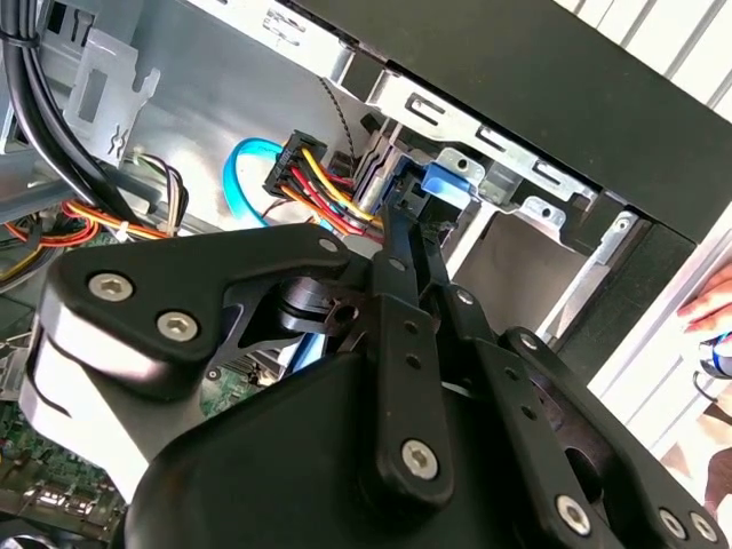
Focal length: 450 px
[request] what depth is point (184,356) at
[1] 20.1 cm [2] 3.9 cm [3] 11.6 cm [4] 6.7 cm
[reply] 4
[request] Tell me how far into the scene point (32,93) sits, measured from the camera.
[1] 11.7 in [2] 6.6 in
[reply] 2
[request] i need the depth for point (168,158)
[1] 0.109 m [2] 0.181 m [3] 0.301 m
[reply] 3
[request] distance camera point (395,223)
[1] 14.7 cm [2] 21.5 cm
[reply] 1
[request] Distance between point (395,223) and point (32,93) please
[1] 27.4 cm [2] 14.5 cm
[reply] 2
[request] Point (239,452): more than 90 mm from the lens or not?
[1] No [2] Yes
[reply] 1
